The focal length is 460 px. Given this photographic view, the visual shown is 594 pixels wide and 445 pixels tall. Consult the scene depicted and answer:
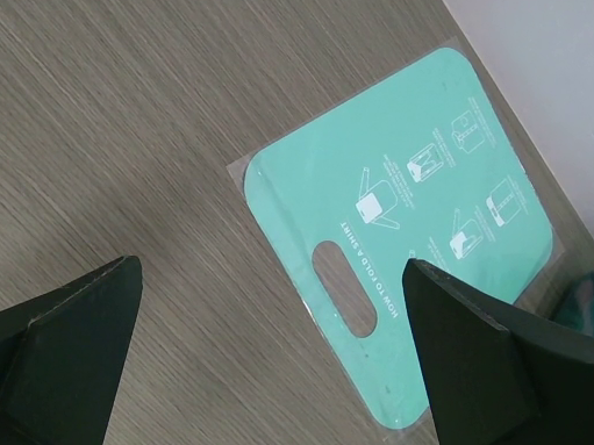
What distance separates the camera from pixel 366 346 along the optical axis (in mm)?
360

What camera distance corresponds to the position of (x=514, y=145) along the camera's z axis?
494mm

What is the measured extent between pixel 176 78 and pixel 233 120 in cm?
4.9

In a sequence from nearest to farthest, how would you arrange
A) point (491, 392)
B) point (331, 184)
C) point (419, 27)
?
point (491, 392) → point (331, 184) → point (419, 27)

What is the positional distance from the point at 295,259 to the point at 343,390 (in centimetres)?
10.5

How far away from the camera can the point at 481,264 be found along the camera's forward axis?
1.440 feet

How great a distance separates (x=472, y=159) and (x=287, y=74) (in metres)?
0.211

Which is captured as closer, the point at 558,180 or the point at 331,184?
the point at 331,184

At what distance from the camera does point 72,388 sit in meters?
0.101

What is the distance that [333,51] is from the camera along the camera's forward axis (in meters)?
0.386

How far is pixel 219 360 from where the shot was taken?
0.300 m

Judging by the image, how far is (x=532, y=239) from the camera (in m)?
0.484

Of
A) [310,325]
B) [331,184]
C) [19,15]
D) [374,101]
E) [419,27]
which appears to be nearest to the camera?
[19,15]

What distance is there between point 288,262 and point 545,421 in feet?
0.873

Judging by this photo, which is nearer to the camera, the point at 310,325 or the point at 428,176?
the point at 310,325

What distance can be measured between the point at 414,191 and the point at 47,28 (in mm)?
307

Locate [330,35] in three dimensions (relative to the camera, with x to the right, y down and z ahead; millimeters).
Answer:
(29, -160, 387)

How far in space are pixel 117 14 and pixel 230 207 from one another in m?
0.150

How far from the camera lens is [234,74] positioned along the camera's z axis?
0.335 m

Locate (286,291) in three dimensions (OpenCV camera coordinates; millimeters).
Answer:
(-8, 50, 332)

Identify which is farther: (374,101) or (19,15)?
(374,101)

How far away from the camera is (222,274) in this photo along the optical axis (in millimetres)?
309

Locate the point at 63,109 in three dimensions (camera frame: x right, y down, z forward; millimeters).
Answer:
(-144, -69, 271)
